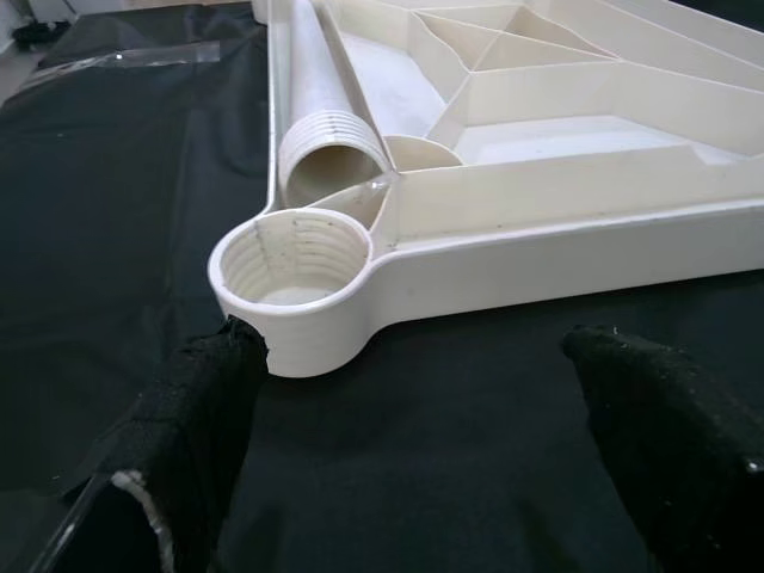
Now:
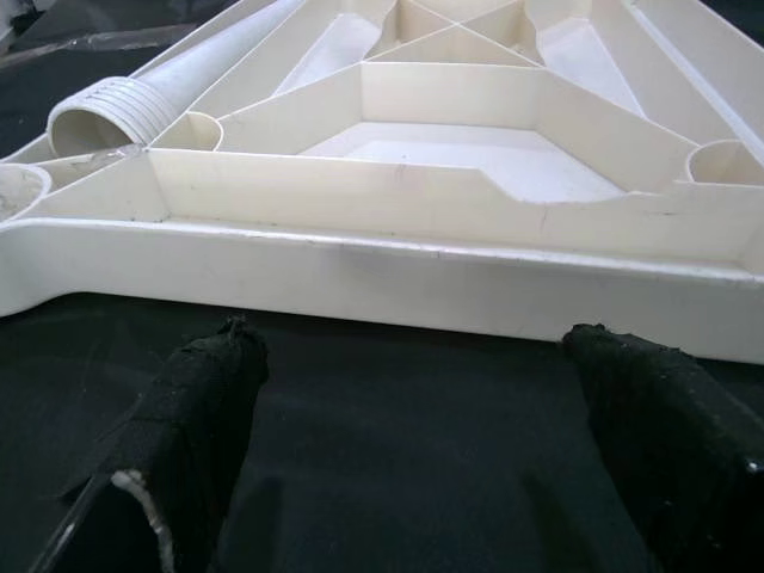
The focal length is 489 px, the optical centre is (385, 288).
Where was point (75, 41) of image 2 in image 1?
[105, 58]
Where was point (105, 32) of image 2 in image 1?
[131, 49]
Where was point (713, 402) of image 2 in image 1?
on the gripper
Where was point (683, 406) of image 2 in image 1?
on the gripper
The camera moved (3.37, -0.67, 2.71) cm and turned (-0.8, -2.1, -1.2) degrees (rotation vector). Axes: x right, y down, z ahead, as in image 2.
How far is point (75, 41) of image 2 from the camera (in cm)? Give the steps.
In image 1: (105, 58)
Lens distortion: small
With the camera's turn undone = (105, 58) rotated by (0.8, 2.1, 1.2) degrees = (131, 49)
Parallax in x = 131 - 75 = 56 px
Pixels from centre = 131 - 385 = -254 px
Depth = (focal length × move right - pixels from centre × move ahead) / parallax = (489 × 3.37 - (-254) × 2.71) / 56 = (1647.93 - (-688.34)) / 56 = 2336.27 / 56 = 41.7 cm
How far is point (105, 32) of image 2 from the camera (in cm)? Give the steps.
In image 1: (131, 49)
Lens distortion: small
With the camera's turn undone = (131, 49) rotated by (0.8, 2.1, 1.2) degrees = (157, 40)
Parallax in x = 157 - 105 = 52 px
Pixels from centre = 157 - 385 = -228 px
Depth = (focal length × move right - pixels from centre × move ahead) / parallax = (489 × 3.37 - (-228) × 2.71) / 52 = (1647.93 - (-617.88)) / 52 = 2265.81 / 52 = 43.6 cm
